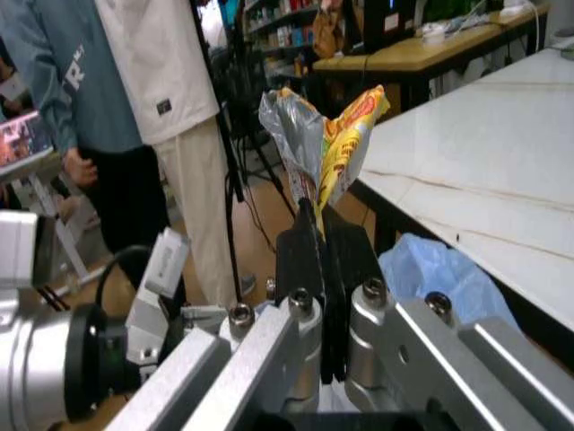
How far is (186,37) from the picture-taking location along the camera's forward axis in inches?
35.37

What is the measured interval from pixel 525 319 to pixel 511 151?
24.3cm

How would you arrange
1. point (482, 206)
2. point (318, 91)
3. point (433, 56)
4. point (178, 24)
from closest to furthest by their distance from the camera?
point (482, 206), point (178, 24), point (433, 56), point (318, 91)

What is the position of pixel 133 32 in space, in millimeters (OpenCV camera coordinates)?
(-458, -412, 867)

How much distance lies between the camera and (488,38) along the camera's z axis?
48.63 inches

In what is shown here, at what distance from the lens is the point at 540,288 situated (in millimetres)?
245

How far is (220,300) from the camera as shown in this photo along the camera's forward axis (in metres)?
1.178

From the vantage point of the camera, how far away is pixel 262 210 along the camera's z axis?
226.7cm

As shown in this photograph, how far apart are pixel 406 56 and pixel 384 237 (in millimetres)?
974

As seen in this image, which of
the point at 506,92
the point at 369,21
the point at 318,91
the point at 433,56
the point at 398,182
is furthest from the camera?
the point at 318,91

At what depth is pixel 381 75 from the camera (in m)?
1.380

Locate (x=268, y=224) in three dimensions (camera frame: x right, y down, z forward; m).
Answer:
(-0.118, 0.050, 2.081)

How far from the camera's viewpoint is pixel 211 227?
1.090 meters

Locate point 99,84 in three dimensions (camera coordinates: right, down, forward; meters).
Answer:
(-0.628, -0.330, 0.971)

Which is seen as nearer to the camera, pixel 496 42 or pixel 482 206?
pixel 482 206

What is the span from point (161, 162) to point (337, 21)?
143.1cm

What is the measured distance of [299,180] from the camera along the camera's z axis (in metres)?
0.149

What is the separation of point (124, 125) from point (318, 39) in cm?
138.6

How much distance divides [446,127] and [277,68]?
3011 mm

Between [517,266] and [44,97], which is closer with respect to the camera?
[517,266]

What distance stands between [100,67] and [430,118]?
3.308 feet

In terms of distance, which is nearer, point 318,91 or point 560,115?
point 560,115

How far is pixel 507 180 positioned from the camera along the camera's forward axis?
0.366 meters
